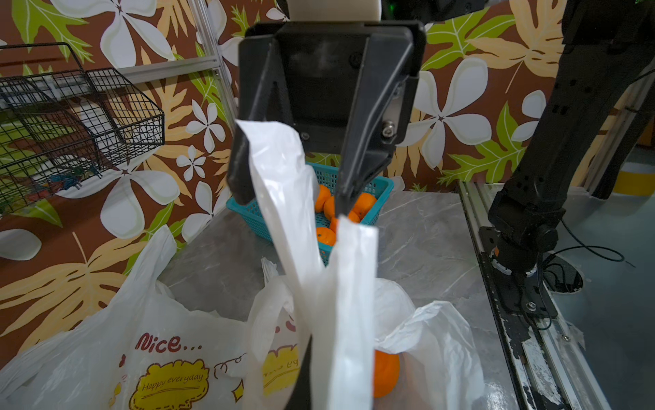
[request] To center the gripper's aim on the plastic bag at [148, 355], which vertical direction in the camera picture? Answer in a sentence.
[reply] To line up on the plastic bag at [148, 355], the camera view shows the gripper should go down.
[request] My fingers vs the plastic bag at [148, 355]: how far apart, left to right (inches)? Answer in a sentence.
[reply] Measured sideways from the fingers, the position of the plastic bag at [148, 355] is 10.9 inches left.
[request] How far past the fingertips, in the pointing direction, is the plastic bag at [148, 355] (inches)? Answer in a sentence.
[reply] For the fingertips to be even with the plastic bag at [148, 355], the arm must advance 6.2 inches.
